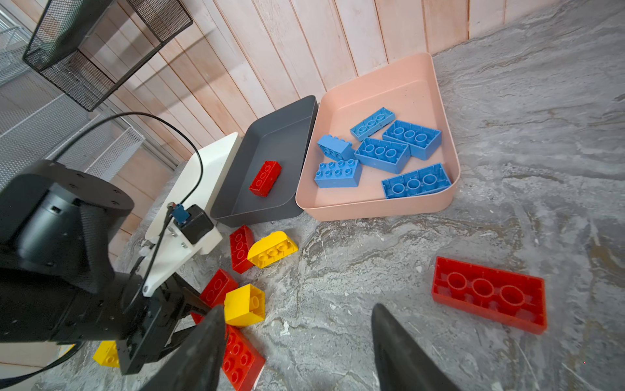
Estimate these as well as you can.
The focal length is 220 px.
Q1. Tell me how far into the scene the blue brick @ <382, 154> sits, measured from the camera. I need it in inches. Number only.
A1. 11.4

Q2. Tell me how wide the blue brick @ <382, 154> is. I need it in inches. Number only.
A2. 1.6

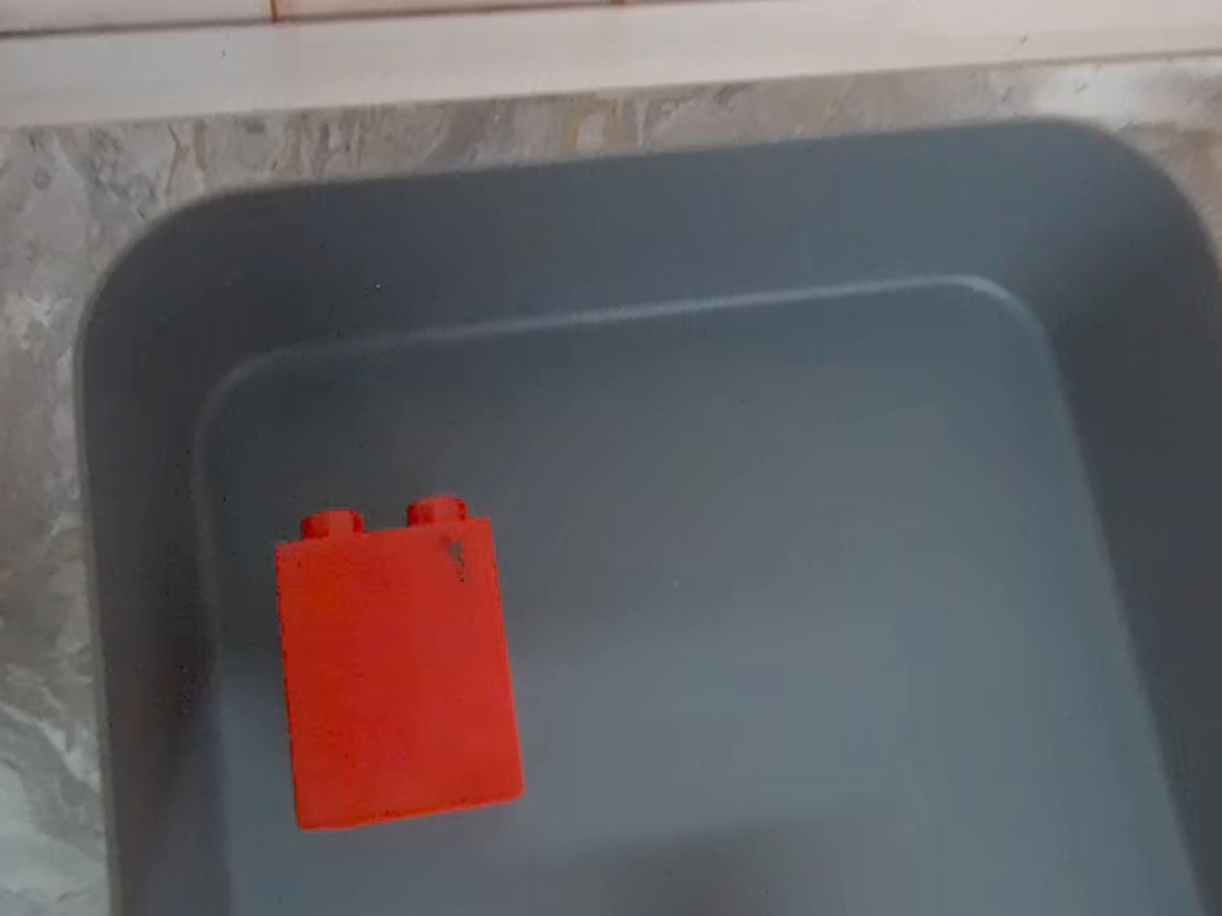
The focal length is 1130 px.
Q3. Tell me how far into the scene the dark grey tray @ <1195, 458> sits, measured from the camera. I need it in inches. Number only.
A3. 7.8

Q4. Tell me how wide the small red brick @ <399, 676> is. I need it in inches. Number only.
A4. 1.2

